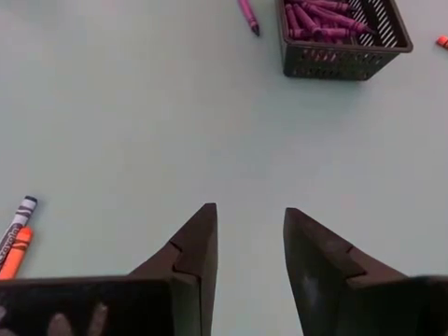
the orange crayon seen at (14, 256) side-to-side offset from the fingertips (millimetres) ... 152 left
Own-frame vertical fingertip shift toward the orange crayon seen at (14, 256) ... down
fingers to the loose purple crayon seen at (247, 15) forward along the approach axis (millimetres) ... 274
